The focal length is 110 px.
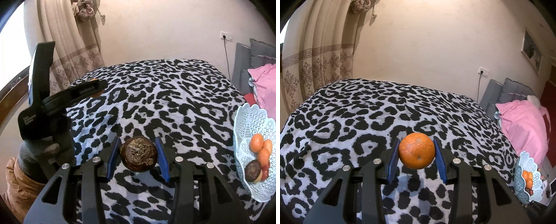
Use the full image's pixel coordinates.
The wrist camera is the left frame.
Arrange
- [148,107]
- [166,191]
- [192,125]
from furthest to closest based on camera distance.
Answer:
[148,107], [192,125], [166,191]

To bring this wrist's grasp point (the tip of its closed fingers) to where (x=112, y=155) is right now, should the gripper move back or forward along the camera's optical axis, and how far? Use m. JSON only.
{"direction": "back", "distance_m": 0.046}

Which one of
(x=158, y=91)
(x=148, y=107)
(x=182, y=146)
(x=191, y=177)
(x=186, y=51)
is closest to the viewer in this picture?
(x=191, y=177)

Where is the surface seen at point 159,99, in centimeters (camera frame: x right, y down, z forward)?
(6.2, -3.7, 27.9)

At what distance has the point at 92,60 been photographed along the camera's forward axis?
1127 millimetres

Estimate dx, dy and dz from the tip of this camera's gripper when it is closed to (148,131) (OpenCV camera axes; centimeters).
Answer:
(2.4, 0.1, 8.7)

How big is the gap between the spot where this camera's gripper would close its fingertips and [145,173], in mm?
71

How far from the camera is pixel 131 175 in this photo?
0.16m

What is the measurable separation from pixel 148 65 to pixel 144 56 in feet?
2.50

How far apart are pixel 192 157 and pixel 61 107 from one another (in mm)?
208

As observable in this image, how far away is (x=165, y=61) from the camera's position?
457mm

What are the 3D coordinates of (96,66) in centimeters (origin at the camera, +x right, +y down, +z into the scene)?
(-51.2, -60.1, 120.0)

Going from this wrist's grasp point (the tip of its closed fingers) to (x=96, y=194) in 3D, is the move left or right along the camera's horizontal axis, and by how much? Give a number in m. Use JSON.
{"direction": "left", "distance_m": 0.023}

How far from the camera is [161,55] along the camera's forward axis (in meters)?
1.04

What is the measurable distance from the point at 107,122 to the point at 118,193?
0.17 m

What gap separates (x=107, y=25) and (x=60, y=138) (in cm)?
132.7

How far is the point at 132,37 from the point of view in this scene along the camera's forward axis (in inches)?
37.71

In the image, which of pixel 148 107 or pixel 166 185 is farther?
pixel 148 107

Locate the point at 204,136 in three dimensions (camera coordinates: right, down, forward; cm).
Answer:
(13.6, 4.7, 17.7)

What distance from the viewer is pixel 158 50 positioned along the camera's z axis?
1009 mm

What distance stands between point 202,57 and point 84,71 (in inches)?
50.77

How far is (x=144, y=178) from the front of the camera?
0.495ft

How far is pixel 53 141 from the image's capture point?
10.5 cm

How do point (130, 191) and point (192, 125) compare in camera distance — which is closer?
point (130, 191)

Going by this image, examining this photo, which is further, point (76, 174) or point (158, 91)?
point (158, 91)

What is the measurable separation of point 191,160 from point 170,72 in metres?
0.33

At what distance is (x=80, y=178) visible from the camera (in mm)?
60
